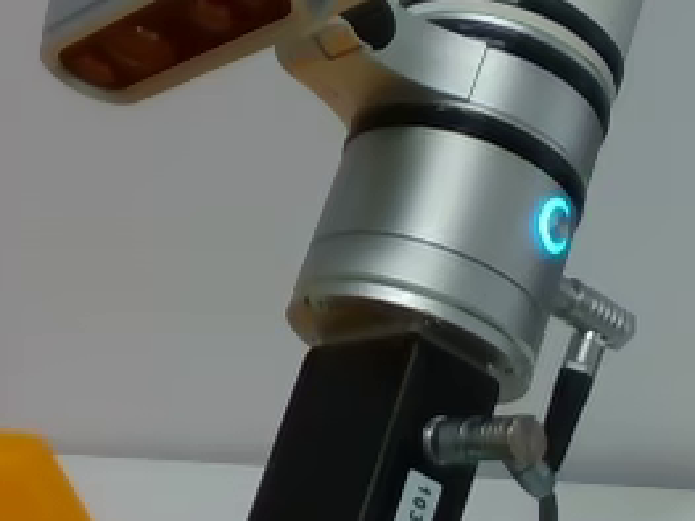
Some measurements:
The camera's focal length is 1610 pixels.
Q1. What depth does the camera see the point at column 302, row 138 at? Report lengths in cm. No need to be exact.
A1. 80 centimeters.

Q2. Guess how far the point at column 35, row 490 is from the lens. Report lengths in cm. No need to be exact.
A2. 50 centimeters.

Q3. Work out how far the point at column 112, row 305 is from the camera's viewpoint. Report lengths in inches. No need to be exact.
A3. 33 inches.

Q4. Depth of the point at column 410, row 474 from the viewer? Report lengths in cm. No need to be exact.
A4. 34 centimeters.

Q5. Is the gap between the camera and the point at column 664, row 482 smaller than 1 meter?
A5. Yes.

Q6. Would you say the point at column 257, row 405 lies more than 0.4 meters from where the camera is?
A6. Yes.

